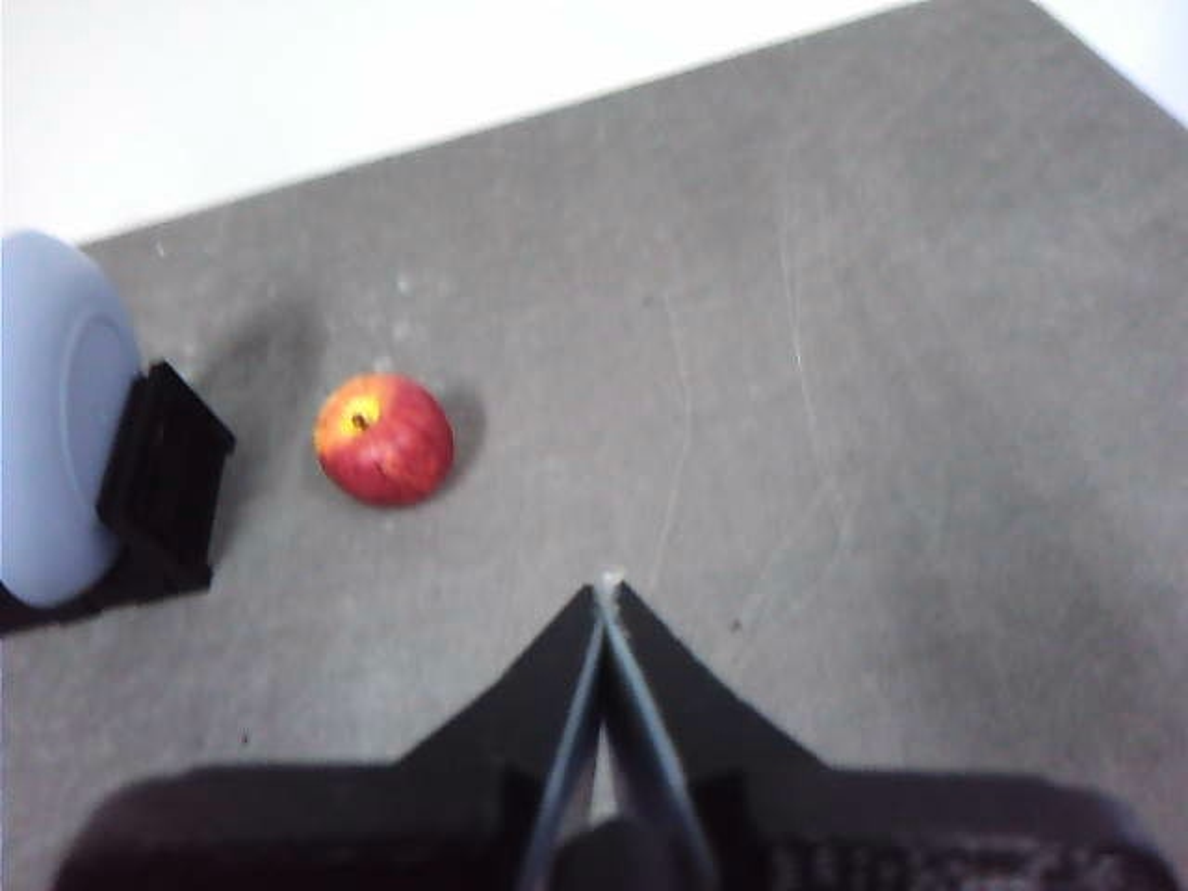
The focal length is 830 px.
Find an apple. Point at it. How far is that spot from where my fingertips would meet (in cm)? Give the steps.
Where the fingertips would meet: pixel (608, 604), depth: about 13.4 cm
Apple: pixel (381, 431), depth: about 44.6 cm
Ahead = object depth - fingertip depth = 44.6 - 13.4 = 31.2 cm
Right of the fingertips: about -12.1 cm
Down from the fingertips: about -3.2 cm
Distance = sqrt(ahead^2 + right^2 + down^2) = sqrt(31.2^2 + (-12.1)^2 + (-3.2)^2) = 33.6 cm
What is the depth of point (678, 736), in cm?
8.4
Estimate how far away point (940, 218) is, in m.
0.549
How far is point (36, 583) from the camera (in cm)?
40.4
